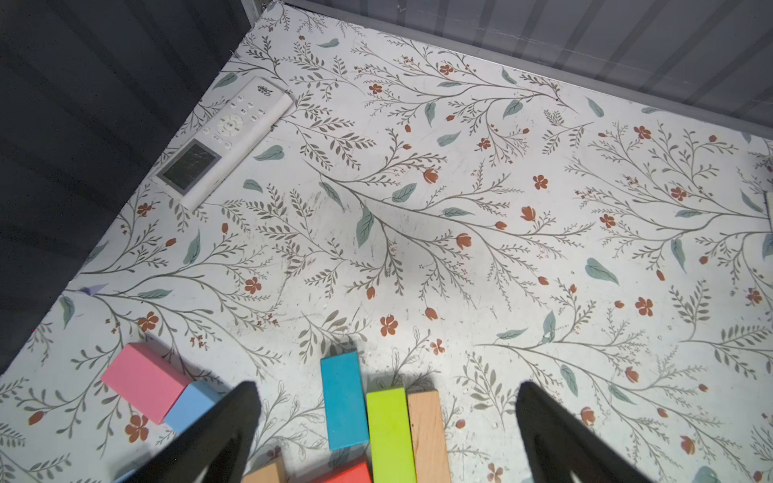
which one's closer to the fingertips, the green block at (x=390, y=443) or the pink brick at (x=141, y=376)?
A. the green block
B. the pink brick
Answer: A. the green block
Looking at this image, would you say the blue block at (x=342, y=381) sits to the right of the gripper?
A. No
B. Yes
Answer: A. No
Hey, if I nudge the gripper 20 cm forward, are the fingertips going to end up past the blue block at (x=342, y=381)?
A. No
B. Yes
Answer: B. Yes
